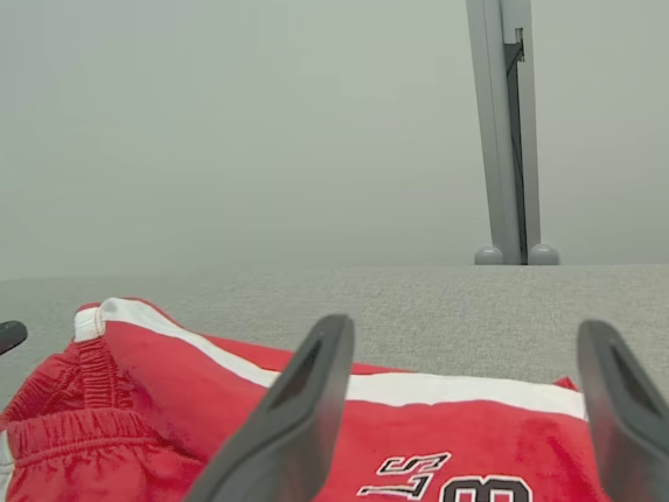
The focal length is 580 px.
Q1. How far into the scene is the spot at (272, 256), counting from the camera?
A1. 0.885 m

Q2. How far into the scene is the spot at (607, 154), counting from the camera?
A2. 0.631 m

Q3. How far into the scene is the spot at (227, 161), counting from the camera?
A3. 0.848 m

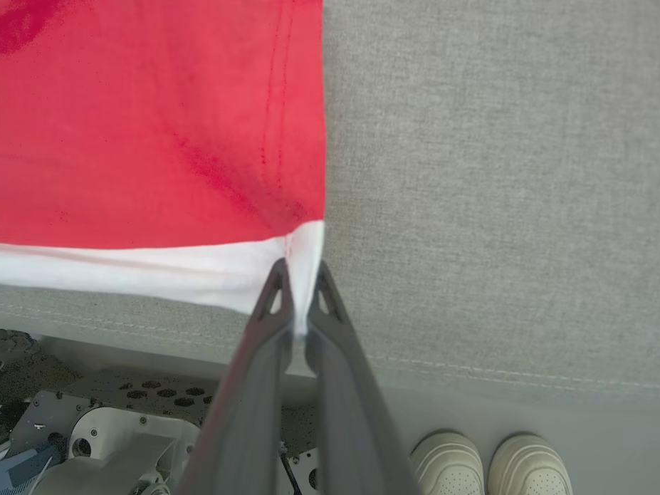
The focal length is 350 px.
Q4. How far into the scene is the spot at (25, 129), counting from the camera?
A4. 0.151 m

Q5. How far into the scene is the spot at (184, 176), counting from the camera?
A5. 0.150 m

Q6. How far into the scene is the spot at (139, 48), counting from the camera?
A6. 0.151 m

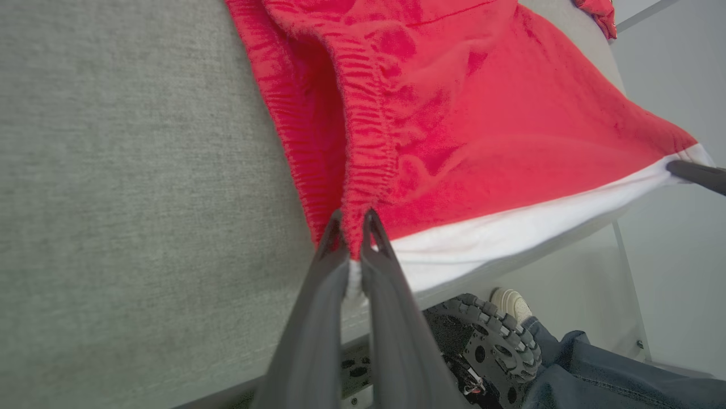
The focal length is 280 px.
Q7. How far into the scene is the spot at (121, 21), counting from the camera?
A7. 0.104 m

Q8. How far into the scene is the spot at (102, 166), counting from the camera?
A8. 0.099 m

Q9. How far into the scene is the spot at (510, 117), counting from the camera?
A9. 0.210 m

